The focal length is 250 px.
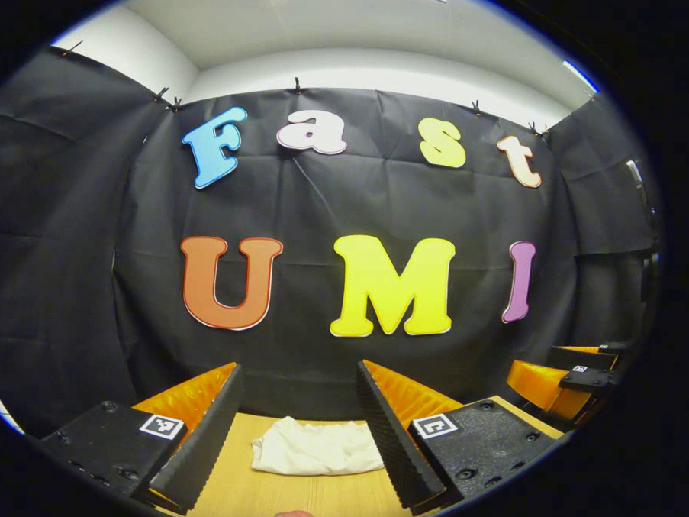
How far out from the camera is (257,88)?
65.7 centimetres

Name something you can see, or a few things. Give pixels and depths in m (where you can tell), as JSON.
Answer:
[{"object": "wooden table", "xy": [291, 499]}, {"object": "white garment", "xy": [315, 449]}, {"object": "black cloth wall", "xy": [315, 212], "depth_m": 0.587}]

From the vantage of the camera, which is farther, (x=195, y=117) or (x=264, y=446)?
(x=195, y=117)

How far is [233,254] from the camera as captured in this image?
564mm

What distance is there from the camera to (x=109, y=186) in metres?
0.460

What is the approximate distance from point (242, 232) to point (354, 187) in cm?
31.5

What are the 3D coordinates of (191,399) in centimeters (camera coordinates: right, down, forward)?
(-6.3, 7.0, 7.3)

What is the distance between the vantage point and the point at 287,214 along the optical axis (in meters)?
0.585

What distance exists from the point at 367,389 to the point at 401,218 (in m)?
0.553

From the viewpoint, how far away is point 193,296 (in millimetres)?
529

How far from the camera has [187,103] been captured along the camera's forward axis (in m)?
0.582

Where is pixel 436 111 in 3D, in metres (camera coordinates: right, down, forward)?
(0.352, -0.584, 0.680)

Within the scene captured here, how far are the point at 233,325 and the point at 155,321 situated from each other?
24.5 cm

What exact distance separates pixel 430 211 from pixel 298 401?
67.0 centimetres

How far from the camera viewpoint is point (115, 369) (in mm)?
419

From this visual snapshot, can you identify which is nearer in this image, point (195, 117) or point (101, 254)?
point (101, 254)

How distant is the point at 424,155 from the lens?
64.7 cm
